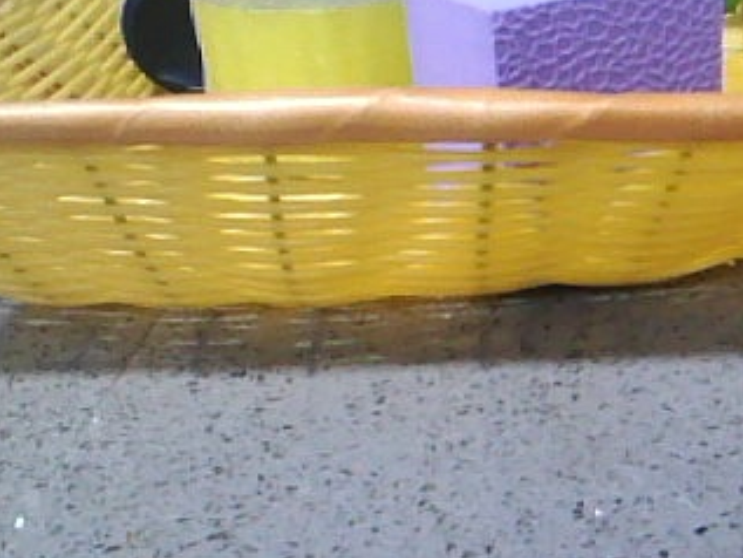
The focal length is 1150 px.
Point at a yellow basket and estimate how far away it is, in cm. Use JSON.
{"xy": [341, 212], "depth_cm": 26.2}
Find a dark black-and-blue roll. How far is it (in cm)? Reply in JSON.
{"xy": [160, 31], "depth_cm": 40.5}
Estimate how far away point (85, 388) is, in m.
0.275
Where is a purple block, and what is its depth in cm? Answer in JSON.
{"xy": [570, 19], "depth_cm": 26.0}
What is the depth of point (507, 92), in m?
0.236
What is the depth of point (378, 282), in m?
0.285
